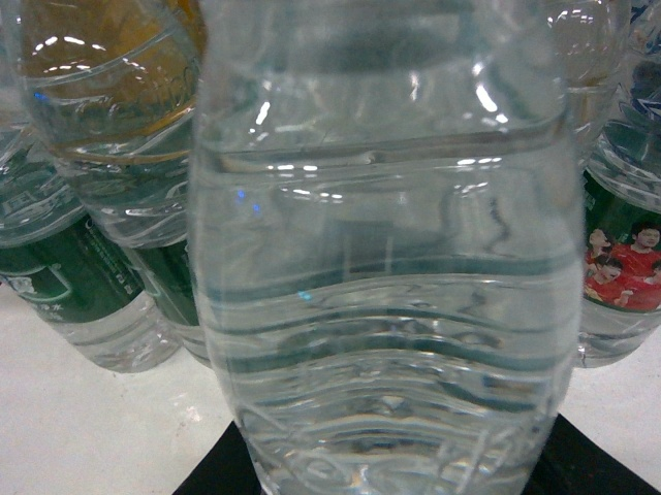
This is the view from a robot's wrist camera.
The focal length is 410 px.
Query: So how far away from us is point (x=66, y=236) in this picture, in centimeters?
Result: Roughly 16.4 centimeters.
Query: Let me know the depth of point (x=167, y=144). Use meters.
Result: Estimated at 0.131 meters.
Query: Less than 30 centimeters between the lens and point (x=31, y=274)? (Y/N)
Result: Y.
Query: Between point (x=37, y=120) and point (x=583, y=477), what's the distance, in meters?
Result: I get 0.173 meters.
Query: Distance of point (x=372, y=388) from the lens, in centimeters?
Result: I'd estimate 8.1 centimeters.
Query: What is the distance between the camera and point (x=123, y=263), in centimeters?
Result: It's roughly 18.8 centimeters from the lens.
